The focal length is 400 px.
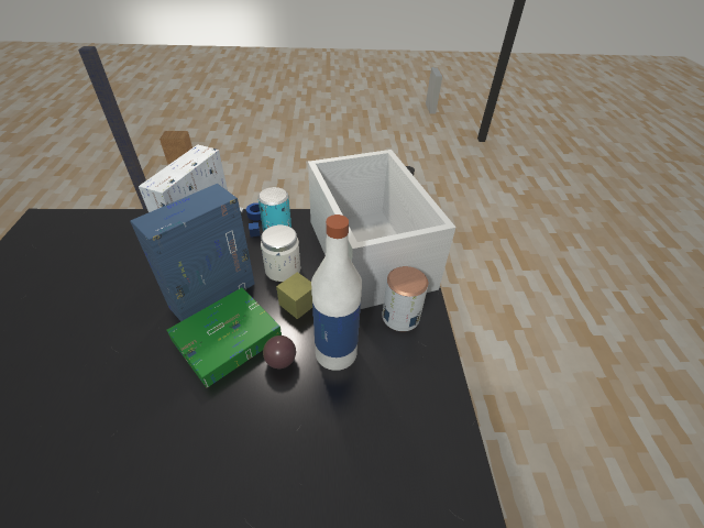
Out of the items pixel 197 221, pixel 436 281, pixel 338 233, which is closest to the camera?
pixel 338 233

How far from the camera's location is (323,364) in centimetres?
69.8

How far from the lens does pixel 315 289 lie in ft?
1.90

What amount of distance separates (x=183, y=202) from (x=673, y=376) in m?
2.02

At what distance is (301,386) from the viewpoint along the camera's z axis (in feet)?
2.21

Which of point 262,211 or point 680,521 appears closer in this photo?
point 262,211

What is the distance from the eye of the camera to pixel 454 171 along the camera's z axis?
9.251 feet

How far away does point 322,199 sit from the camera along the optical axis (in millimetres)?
814

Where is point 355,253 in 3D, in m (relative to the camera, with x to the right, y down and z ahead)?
(0.007, -0.018, 0.686)

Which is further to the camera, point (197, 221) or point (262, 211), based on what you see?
point (262, 211)

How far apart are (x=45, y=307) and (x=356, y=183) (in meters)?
0.69

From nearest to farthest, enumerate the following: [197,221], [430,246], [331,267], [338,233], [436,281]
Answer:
1. [338,233]
2. [331,267]
3. [197,221]
4. [430,246]
5. [436,281]

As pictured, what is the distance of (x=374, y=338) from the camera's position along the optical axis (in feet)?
2.46

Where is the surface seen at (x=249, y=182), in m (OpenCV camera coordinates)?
(-0.680, -0.542, 2.633)

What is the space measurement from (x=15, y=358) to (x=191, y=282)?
0.33 metres

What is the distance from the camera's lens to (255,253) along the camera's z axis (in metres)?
0.91

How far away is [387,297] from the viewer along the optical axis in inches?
28.51

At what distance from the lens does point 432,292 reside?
0.84m

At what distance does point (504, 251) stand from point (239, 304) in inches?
71.59

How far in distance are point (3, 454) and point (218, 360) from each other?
320 millimetres

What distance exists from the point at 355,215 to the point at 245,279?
34.0 cm

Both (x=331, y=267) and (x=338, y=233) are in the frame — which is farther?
(x=331, y=267)

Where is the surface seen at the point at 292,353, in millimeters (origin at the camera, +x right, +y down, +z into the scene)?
(-102, 152, 674)
